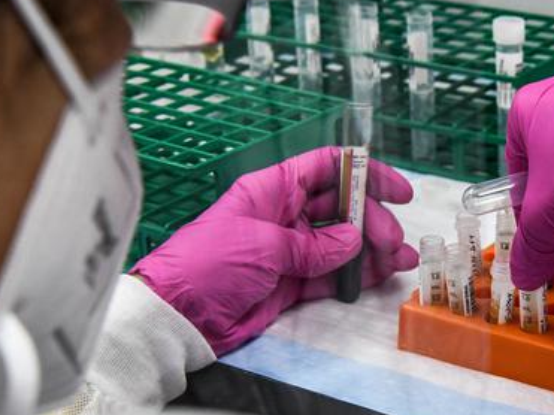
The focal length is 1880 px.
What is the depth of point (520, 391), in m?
0.888
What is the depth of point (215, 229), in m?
0.904
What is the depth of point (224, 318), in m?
0.896
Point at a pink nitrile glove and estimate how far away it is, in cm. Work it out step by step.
Location: (277, 247)
Edge pixels: (157, 294), (411, 190)
Size in the image = sqrt((411 - 157)^2 + (294 - 190)^2) = 274 px
Actual size ≈ 13.3 cm
Distance = focal length * actual size / size in the image = 1880 * 13.3 / 274 = 91.3 cm
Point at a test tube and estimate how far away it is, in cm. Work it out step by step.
Location: (354, 190)
Edge pixels: (348, 302), (357, 103)
Size in the image = sqrt((357 - 348)^2 + (302 - 103)^2) = 199 px
Actual size ≈ 9.7 cm
Distance = focal length * actual size / size in the image = 1880 * 9.7 / 199 = 91.6 cm
